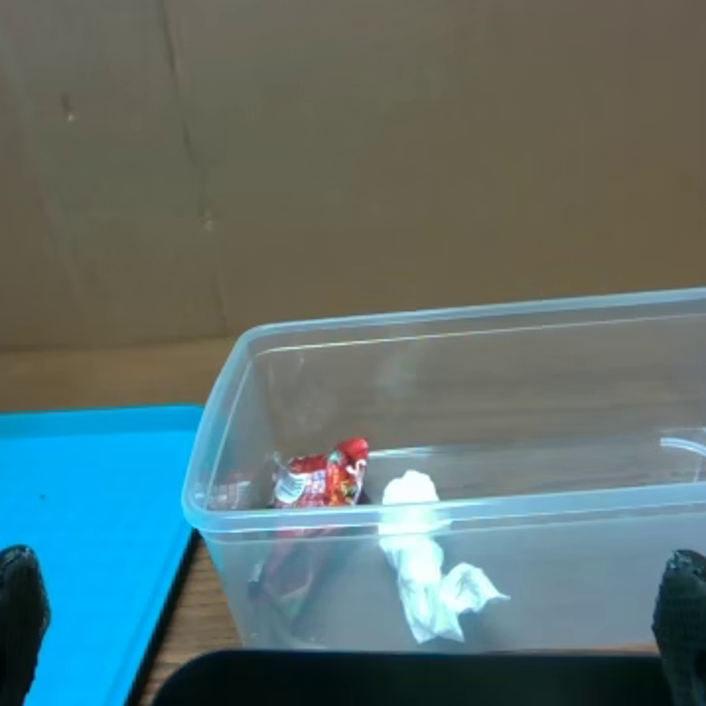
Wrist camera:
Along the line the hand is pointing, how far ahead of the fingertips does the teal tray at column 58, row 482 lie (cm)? 29.4 centimetres.
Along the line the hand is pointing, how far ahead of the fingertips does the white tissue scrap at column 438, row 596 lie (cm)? 13.8 centimetres.
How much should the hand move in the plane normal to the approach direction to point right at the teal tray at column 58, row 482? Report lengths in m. Left: 0.204 metres and down: 0.199 metres.
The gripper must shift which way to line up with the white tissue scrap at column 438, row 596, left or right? Right.
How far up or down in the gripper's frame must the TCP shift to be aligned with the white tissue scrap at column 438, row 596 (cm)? Down: 14.4 centimetres.
